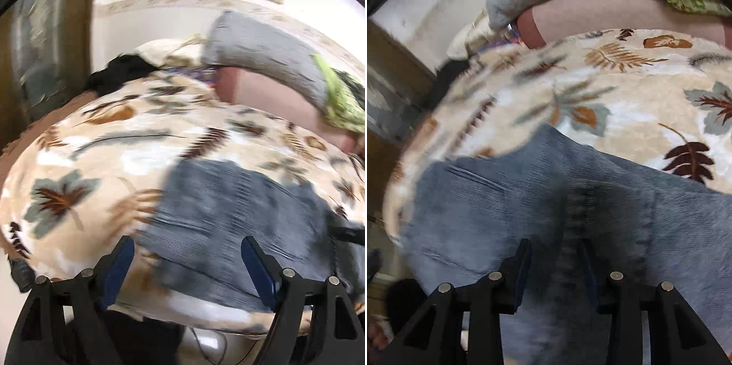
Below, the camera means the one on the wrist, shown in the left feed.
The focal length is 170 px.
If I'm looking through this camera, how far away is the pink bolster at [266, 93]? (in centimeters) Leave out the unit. 60.4
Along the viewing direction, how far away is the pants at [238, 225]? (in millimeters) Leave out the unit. 190
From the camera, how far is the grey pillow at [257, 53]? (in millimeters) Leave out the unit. 507
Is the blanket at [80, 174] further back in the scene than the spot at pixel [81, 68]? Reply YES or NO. NO.
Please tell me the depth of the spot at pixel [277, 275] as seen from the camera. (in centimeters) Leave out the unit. 6.5
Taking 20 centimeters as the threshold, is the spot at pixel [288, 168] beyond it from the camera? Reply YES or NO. YES.
